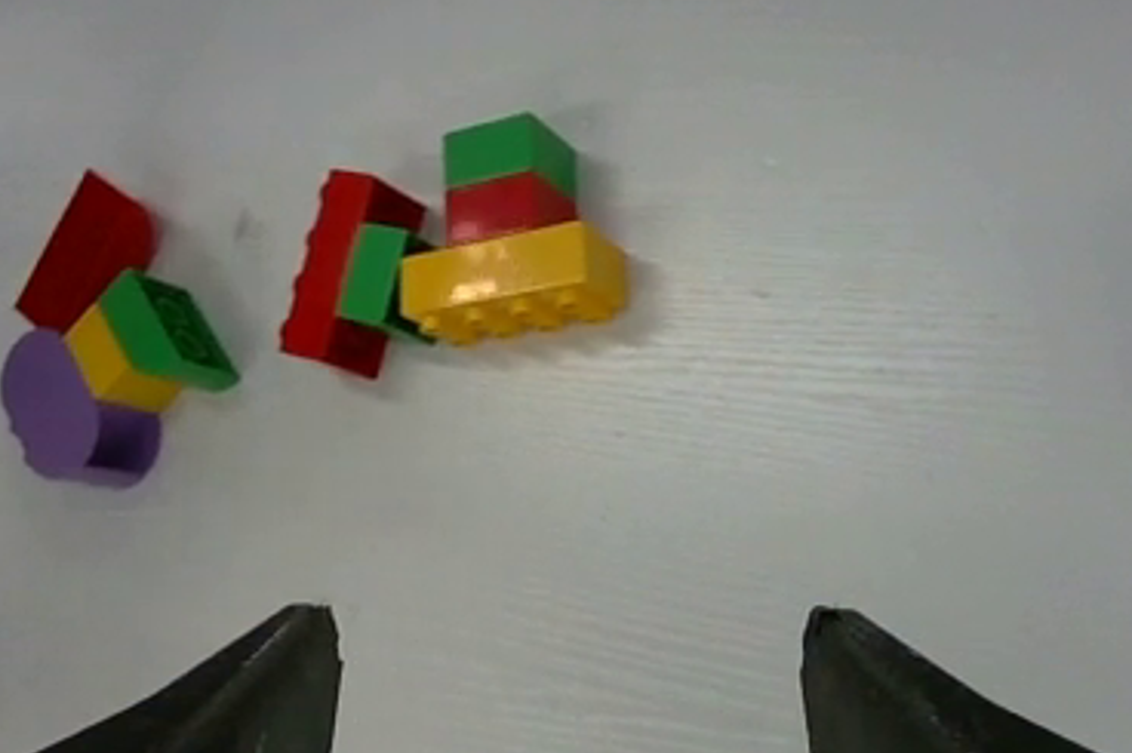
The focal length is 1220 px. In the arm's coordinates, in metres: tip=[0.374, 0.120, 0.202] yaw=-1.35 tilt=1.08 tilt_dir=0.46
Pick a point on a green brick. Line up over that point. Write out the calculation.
Green brick: pixel (509, 145)
Going straight down, the gripper lands at: (889, 654)
Offset right in the image ≈ -0.100 m
Offset up in the image ≈ 0.154 m
Image right, in the arm's axes = (cos(yaw), sin(yaw)) = (cos(-1.35), sin(-1.35)) = (0.219, -0.976)
Image up, in the arm's axes = (-sin(yaw), cos(yaw)) = (0.976, 0.219)
Move = offset right × image right + offset up × image up = -0.100 × (0.219, -0.976) + 0.154 × (0.976, 0.219) = (0.128, 0.131) m
Goal = tip + move = (0.374, 0.120) + (0.128, 0.131) = (0.502, 0.251) m
Distance to move = √(0.128² + 0.131²) = 0.183 m
Lined up already (within 0.02 m)? 0.183 ≥ 0.02, so no
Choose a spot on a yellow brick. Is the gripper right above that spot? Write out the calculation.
Yellow brick: pixel (552, 275)
Going straight down, the gripper lands at: (889, 654)
Offset right in the image ≈ -0.085 m
Offset up in the image ≈ 0.110 m
Image right, in the arm's axes = (cos(yaw), sin(yaw)) = (cos(-1.35), sin(-1.35)) = (0.219, -0.976)
Image up, in the arm's axes = (-sin(yaw), cos(yaw)) = (0.976, 0.219)
Move = offset right × image right + offset up × image up = -0.085 × (0.219, -0.976) + 0.110 × (0.976, 0.219) = (0.089, 0.107) m
Goal = tip + move = (0.374, 0.120) + (0.089, 0.107) = (0.463, 0.227) m
Distance to move = √(0.089² + 0.107²) = 0.139 m
Lined up (within 0.02 m)? 0.139 ≥ 0.02, so no
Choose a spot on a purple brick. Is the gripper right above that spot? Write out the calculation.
Purple brick: pixel (78, 437)
Going straight down, the gripper lands at: (889, 654)
Offset right in the image ≈ -0.274 m
Offset up in the image ≈ 0.079 m
Image right, in the arm's axes = (cos(yaw), sin(yaw)) = (cos(-1.35), sin(-1.35)) = (0.219, -0.976)
Image up, in the arm's axes = (-sin(yaw), cos(yaw)) = (0.976, 0.219)
Move = offset right × image right + offset up × image up = -0.274 × (0.219, -0.976) + 0.079 × (0.976, 0.219) = (0.017, 0.285) m
Goal = tip + move = (0.374, 0.120) + (0.017, 0.285) = (0.391, 0.405) m
Distance to move = √(0.017² + 0.285²) = 0.286 m
Lined up (within 0.02 m)? 0.286 ≥ 0.02, so no
